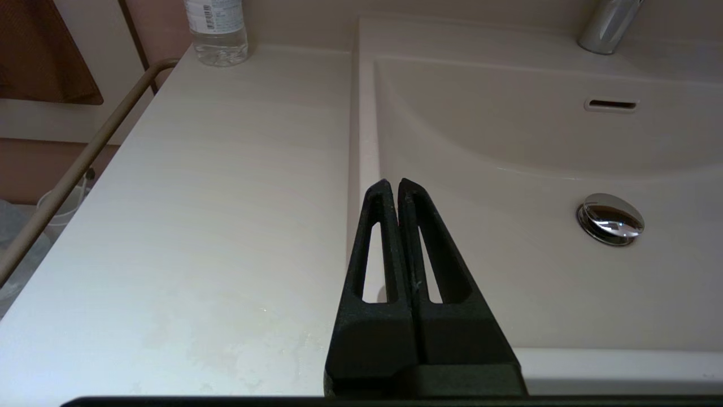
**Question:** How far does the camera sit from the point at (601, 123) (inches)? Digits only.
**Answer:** 17.6

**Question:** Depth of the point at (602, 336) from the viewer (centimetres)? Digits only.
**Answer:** 34.0

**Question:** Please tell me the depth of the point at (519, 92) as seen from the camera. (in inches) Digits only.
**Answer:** 17.0

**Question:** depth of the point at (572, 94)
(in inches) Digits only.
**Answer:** 16.9

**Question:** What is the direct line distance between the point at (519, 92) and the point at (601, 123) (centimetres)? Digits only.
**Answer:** 11.5

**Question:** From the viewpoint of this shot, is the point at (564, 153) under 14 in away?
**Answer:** nope

